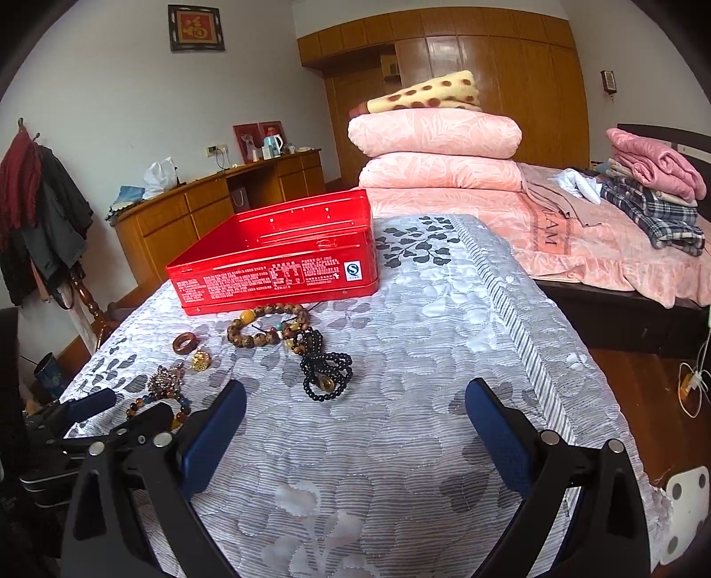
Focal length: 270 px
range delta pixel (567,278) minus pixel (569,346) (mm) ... 477
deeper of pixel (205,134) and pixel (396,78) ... pixel (396,78)
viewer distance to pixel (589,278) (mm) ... 602
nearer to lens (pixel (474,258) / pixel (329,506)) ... pixel (329,506)
